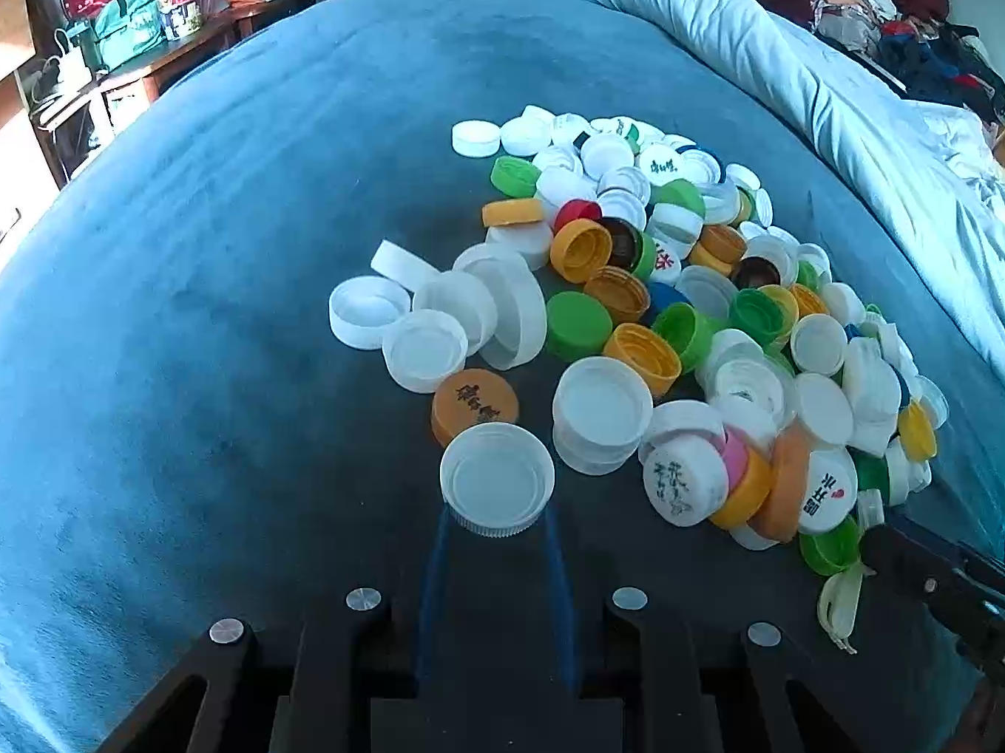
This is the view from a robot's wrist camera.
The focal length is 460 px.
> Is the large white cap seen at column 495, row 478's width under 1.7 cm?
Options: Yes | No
No
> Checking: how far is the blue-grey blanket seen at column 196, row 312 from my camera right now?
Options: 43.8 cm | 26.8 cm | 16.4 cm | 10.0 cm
16.4 cm
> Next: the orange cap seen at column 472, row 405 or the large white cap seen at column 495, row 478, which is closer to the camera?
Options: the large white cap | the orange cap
the large white cap
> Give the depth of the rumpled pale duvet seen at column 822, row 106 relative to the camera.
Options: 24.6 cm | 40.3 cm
40.3 cm
